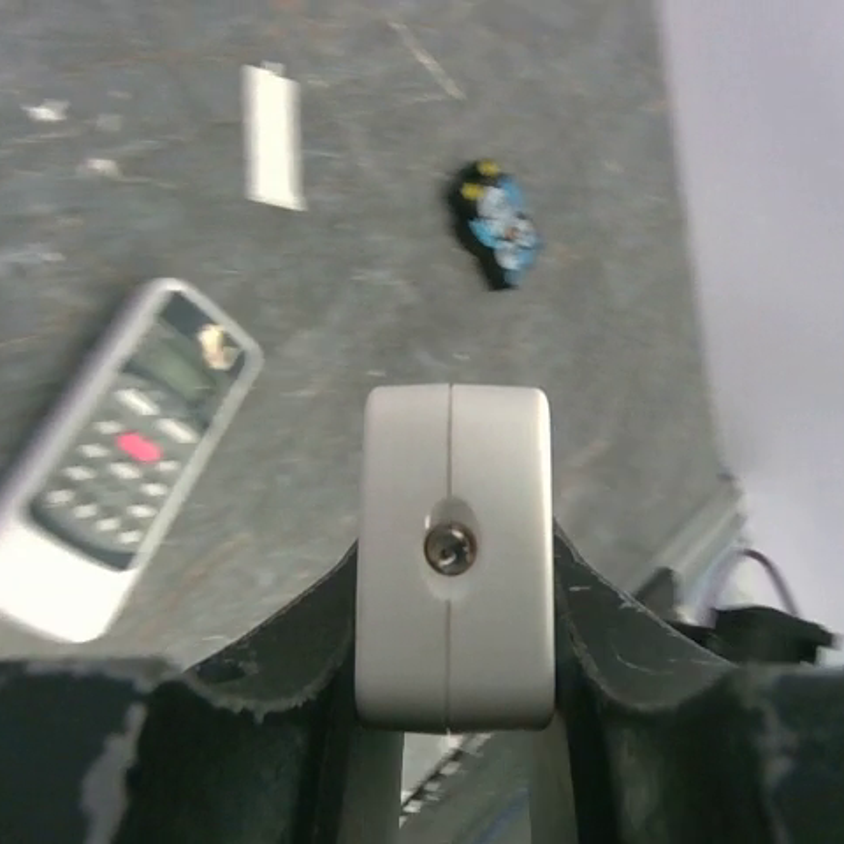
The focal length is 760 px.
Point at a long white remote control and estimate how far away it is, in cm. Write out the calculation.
Location: (60, 540)
Opposite edges: (9, 620), (222, 314)
Size in pixels = sqrt((222 - 9)**2 + (620 - 314)**2) = 373 px
True size ~ 13.3 cm
Depth = focal length * true size / size in pixels = 760 * 13.3 / 373 = 27.1 cm
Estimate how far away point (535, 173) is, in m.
0.529
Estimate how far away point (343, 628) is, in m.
0.088
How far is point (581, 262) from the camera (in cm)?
57.8
